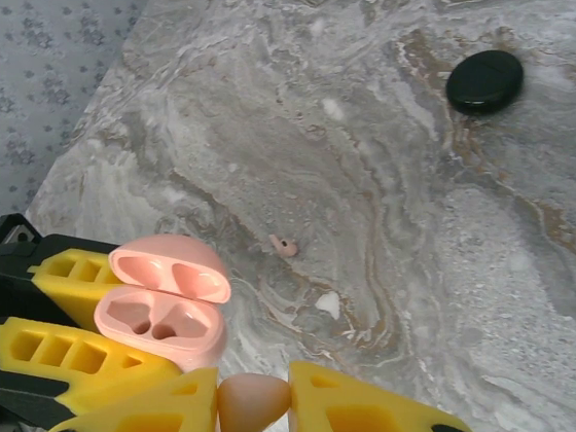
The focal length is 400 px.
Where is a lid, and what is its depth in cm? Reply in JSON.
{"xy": [178, 264], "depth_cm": 14.5}
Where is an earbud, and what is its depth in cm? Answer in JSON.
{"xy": [253, 400], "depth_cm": 8.6}
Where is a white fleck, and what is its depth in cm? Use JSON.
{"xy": [331, 107], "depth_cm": 37.0}
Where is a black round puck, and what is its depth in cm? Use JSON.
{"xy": [484, 82], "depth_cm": 27.9}
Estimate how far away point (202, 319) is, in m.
0.143
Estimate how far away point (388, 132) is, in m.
0.328
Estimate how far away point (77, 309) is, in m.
0.168
